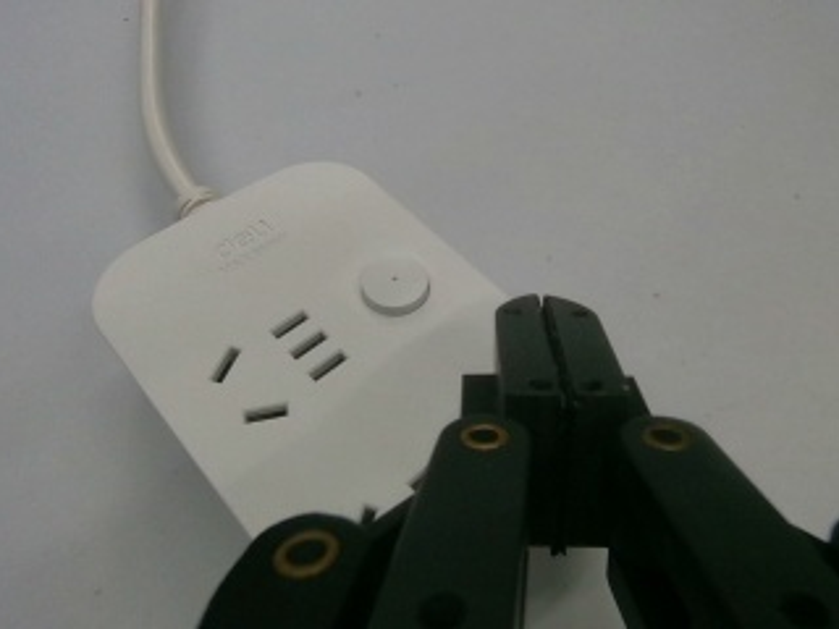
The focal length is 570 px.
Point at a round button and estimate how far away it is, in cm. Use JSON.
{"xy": [394, 284], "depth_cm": 12.0}
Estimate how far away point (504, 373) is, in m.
0.083
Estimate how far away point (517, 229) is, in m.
0.175
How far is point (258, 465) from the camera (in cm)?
9.9
